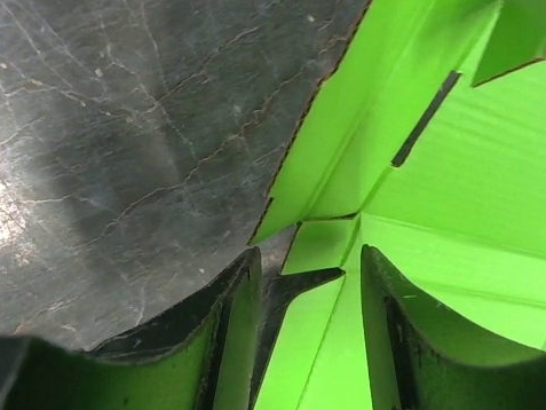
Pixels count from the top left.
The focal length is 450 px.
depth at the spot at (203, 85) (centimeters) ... 14.1
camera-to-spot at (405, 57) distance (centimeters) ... 10.4
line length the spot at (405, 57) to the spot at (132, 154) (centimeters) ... 8.3
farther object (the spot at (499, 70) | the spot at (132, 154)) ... spot at (132, 154)
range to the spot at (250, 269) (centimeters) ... 12.8
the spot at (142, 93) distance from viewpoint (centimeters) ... 13.5
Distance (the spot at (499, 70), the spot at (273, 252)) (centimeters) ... 9.7
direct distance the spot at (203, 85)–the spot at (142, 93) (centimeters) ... 1.8
